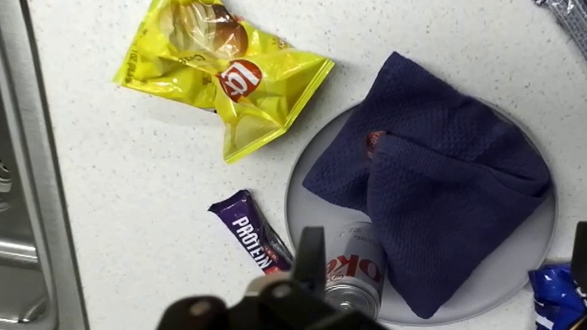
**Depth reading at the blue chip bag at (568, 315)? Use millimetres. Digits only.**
461

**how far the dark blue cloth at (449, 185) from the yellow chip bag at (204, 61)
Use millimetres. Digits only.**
231

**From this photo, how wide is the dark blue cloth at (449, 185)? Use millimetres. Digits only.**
188

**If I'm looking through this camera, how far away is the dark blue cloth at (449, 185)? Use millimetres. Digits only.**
410

